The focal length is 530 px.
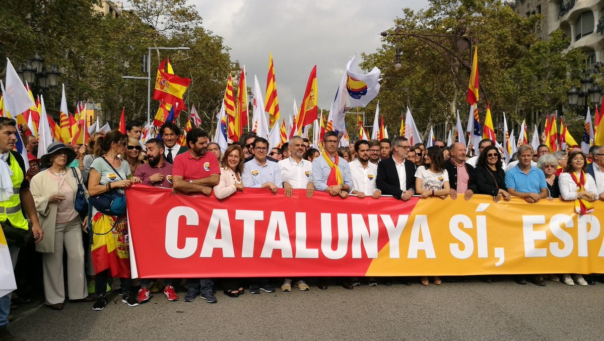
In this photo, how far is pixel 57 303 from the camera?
18.5 ft

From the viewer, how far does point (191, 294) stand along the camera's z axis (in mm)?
5996

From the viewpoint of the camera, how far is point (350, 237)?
6.62 m

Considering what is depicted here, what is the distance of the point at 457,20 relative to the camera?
97.2 ft

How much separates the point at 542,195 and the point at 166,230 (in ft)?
16.1

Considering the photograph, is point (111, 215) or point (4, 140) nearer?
point (4, 140)

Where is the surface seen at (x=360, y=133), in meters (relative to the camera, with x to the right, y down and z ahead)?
(2.20, -1.37, 19.70)

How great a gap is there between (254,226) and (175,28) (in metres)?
31.1

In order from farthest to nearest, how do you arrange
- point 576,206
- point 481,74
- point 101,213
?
point 481,74 > point 576,206 > point 101,213

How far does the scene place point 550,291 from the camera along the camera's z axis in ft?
21.2

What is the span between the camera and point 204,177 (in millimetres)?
6105

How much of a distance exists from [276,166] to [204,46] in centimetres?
3102

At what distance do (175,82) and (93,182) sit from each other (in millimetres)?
7404

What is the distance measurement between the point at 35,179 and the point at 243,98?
571 centimetres

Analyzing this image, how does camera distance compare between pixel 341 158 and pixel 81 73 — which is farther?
pixel 81 73

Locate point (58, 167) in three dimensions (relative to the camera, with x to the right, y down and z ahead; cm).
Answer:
(-265, -3, 576)

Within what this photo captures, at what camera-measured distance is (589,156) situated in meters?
7.68

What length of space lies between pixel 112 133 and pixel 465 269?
180 inches

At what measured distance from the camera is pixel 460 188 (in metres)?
7.37

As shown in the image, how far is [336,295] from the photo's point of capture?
20.2ft

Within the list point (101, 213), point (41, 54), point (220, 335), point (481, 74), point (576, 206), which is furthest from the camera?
point (481, 74)

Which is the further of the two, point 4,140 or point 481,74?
point 481,74

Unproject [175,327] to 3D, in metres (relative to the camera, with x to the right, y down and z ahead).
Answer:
(-1.20, 1.48, 4.99)
